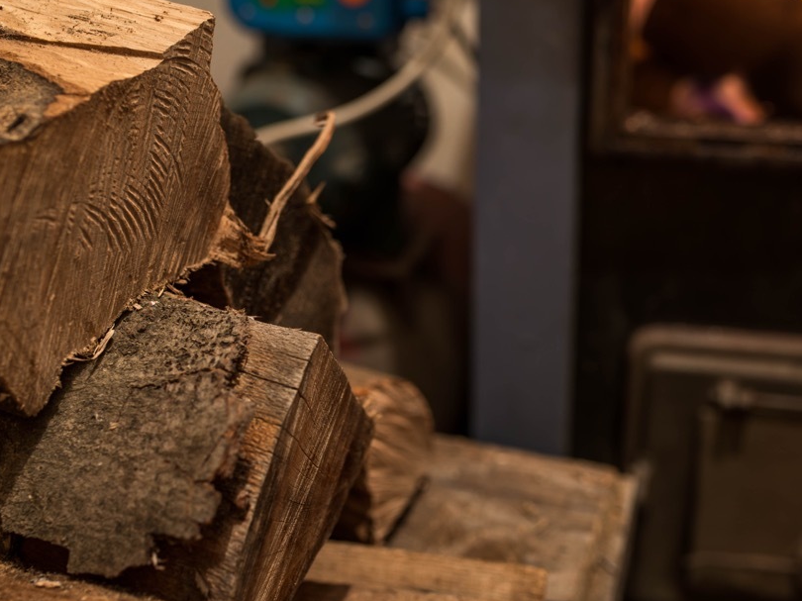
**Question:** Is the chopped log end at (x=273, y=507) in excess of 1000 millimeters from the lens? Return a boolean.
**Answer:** false

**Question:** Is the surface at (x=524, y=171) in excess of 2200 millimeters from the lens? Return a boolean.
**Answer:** false

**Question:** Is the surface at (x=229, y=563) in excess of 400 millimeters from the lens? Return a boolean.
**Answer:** true

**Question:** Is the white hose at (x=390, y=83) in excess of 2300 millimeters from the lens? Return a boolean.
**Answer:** false

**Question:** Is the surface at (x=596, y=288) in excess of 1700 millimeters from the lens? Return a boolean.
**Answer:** false

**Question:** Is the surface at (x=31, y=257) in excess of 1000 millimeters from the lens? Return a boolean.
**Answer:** false

